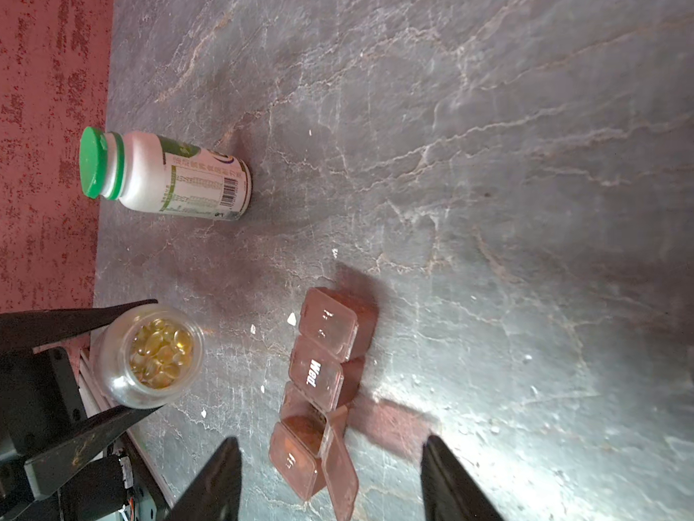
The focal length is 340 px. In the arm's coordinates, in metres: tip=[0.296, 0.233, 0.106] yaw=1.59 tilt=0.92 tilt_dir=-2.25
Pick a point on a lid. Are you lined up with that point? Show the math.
Lid: pixel (337, 461)
Where the gripper would land if it went straight down: (461, 389)
Gap right in the image ≈ -0.053 m
Gap up in the image ≈ -0.037 m
Image right, in the arm's axes = (cos(yaw), sin(yaw)) = (cos(1.59), sin(1.59)) = (-0.019, 1.000)
Image up, in the arm's axes = (-sin(yaw), cos(yaw)) = (-1.000, -0.019)
Move = gap right × image right + gap up × image up = -0.053 × (-0.019, 1.000) + (-0.037) × (-1.000, -0.019) = (0.038, -0.052) m
Goal = tip + move = (0.296, 0.233) + (0.038, -0.052) = (0.334, 0.181) m
Distance to move = √(0.038² + (-0.052)²) = 0.064 m
Lined up (within 0.02 m)? 0.064 ≥ 0.02, so no
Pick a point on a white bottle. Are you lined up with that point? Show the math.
White bottle: pixel (159, 174)
Where the gripper would land if it went straight down: (461, 389)
Gap right in the image ≈ -0.160 m
Gap up in the image ≈ 0.115 m
Image right, in the arm's axes = (cos(yaw), sin(yaw)) = (cos(1.59), sin(1.59)) = (-0.019, 1.000)
Image up, in the arm's axes = (-sin(yaw), cos(yaw)) = (-1.000, -0.019)
Move = gap right × image right + gap up × image up = -0.160 × (-0.019, 1.000) + 0.115 × (-1.000, -0.019) = (-0.112, -0.162) m
Goal = tip + move = (0.296, 0.233) + (-0.112, -0.162) = (0.184, 0.071) m
Distance to move = √((-0.112)² + (-0.162)²) = 0.197 m
Lined up (within 0.02 m)? 0.197 ≥ 0.02, so no
